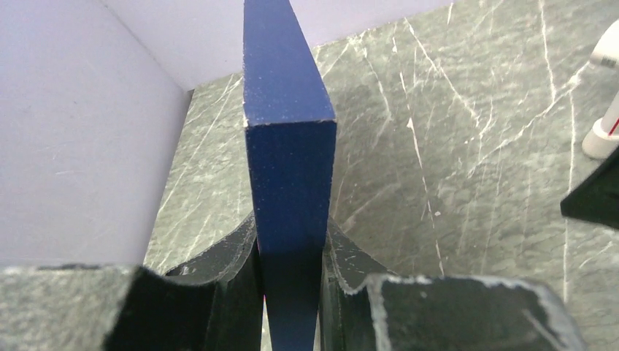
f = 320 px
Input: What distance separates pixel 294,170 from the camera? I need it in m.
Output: approx. 0.078 meters
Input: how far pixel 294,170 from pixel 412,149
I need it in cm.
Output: approx. 44.3 centimeters
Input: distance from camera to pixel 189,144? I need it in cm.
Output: approx. 70.4 centimeters
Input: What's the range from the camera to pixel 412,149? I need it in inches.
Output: approx. 19.2 inches
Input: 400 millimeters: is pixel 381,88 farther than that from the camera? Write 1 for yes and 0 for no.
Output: 1
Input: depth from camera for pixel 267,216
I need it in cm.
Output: approx. 8.7 centimeters
